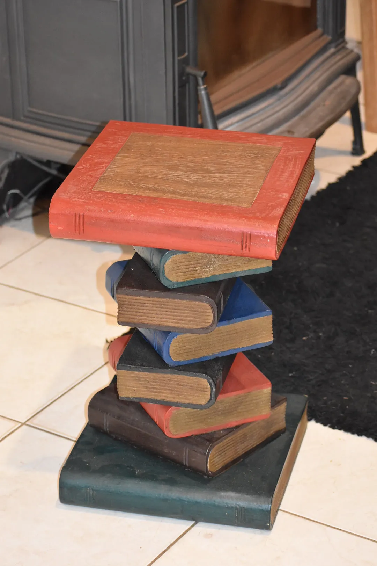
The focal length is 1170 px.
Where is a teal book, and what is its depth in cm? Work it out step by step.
Pixel: (179, 484)
Edges: (59, 482), (289, 475)
Apparent size = sqrt((289 - 59)^2 + (482 - 475)^2) = 230 px
Physical size: about 32.4 cm
Distance from the camera = focal length * physical size / apparent size = 1170 * 32.4 / 230 = 164.8 cm
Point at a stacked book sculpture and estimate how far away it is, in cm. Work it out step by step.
Pixel: (185, 323)
Edges: (185, 518), (188, 130)
Apparent size = sqrt((188 - 185)^2 + (518 - 130)^2) = 388 px
Physical size: about 53.3 cm
Distance from the camera = focal length * physical size / apparent size = 1170 * 53.3 / 388 = 160.7 cm
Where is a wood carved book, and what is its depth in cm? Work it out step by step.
Pixel: (185, 190)
Edges: (53, 195), (309, 184)
Apparent size = sqrt((309 - 53)^2 + (195 - 184)^2) = 256 px
Physical size: about 33.1 cm
Distance from the camera = focal length * physical size / apparent size = 1170 * 33.1 / 256 = 151.3 cm
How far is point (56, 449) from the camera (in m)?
1.78
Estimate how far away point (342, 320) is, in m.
2.10
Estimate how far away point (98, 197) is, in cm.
150.4
